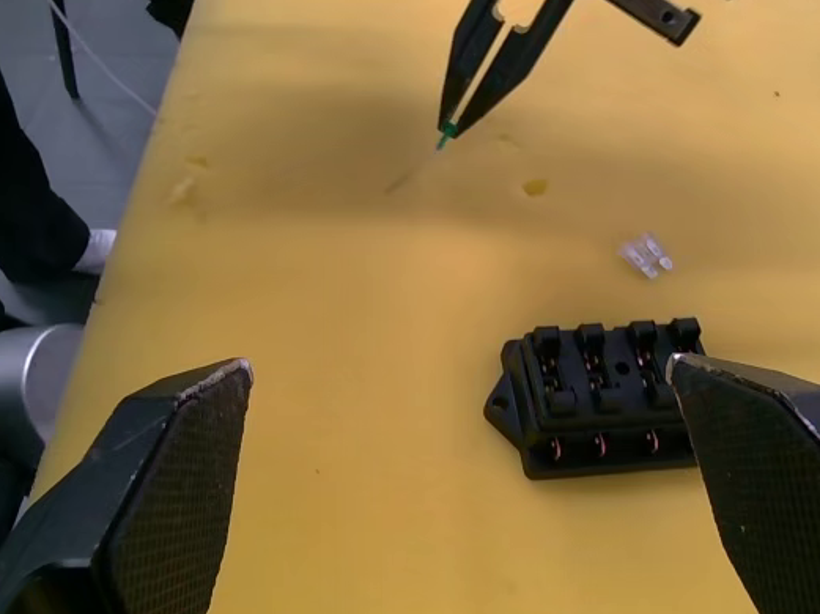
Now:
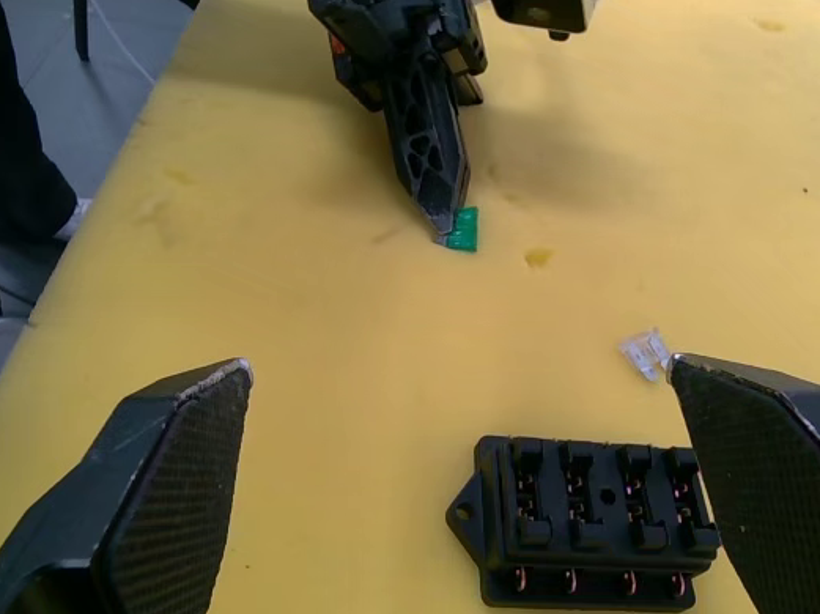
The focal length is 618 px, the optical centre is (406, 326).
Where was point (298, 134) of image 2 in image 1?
[301, 110]
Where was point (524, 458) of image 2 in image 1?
[545, 344]
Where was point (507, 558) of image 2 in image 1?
[541, 429]
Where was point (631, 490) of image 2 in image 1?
[643, 361]
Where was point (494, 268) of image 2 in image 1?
[497, 201]
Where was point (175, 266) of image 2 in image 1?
[212, 237]
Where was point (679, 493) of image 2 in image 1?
hidden
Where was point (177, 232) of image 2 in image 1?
[208, 208]
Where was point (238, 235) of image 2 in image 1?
[263, 203]
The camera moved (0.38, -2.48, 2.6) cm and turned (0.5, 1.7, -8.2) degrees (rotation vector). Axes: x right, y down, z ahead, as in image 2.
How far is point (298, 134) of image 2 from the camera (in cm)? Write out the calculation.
Match in image 1: (301, 110)
Lens distortion: small
With the camera's turn undone = (301, 110) rotated by (-0.5, -1.7, 8.2) degrees = (314, 101)
Shift in y = 101 - 134 = -33 px
Pixels from centre = 101 - 326 = -225 px
Depth = (focal length · move down - pixels from centre · move ahead) / shift = (618 · (-2.48) - (-225) · 2.6) / (-33) = (-1532.64 - (-585)) / (-33) = -947.64 / (-33) = 28.7 cm
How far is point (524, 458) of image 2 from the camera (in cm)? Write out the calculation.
Match in image 1: (545, 344)
Lens distortion: small
With the camera's turn undone = (545, 344) rotated by (-0.5, -1.7, 8.2) degrees = (522, 367)
Shift in y = 367 - 458 = -91 px
Pixels from centre = 367 - 326 = 41 px
Depth = (focal length · move down - pixels from centre · move ahead) / shift = (618 · (-2.48) - 41 · 2.6) / (-91) = (-1532.64 - 106.6) / (-91) = -1639.24 / (-91) = 18.0 cm
